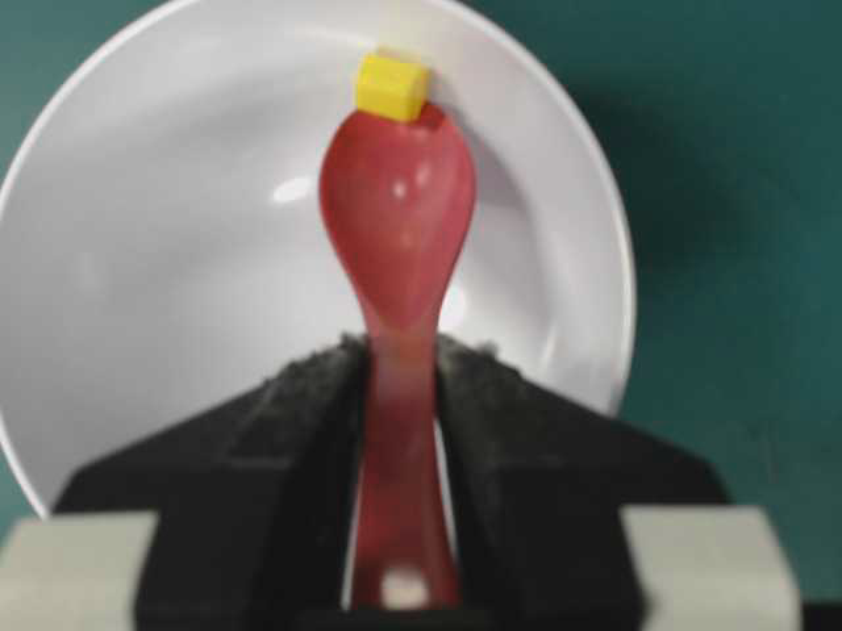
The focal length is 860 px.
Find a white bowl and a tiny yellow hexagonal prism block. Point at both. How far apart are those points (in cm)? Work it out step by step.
White bowl: pixel (158, 301), depth ~ 23.7 cm
Tiny yellow hexagonal prism block: pixel (392, 86), depth ~ 19.2 cm
Difference in the image plane ~ 8.1 cm
Depth difference = 23.7 - 19.2 = 4.5 cm
Straight-line distance = sqrt(difference in the image plane**2 + depth difference**2) = sqrt(8.1**2 + 4.5**2) = 9.3 cm
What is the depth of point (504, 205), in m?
0.223
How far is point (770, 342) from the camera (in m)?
0.243
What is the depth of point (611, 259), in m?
0.185
